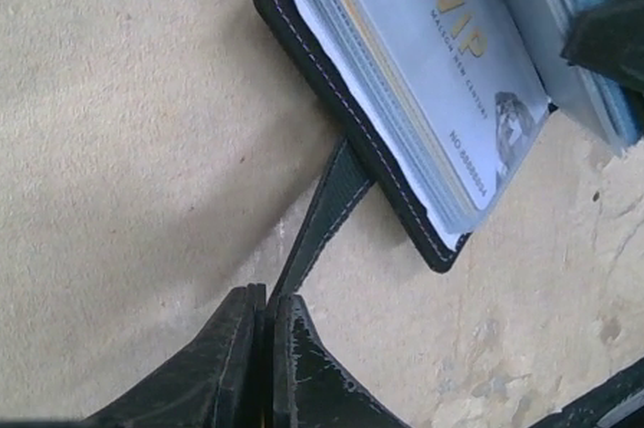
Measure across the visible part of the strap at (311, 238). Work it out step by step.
Physical size ≈ 4.5 cm
Endpoints: (278, 297), (358, 158)
Size in pixels = sqrt((358 - 278)^2 + (297 - 158)^2) = 160 px
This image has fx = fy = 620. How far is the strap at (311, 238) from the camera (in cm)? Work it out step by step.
Distance from the camera = focal length * physical size / size in pixels = 620 * 4.5 / 160 = 17.4 cm
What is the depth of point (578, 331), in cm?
25.9
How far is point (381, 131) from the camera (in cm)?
16.7
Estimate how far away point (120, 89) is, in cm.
15.7
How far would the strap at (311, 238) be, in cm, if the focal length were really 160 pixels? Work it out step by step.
Distance from the camera = focal length * physical size / size in pixels = 160 * 4.5 / 160 = 4.5 cm
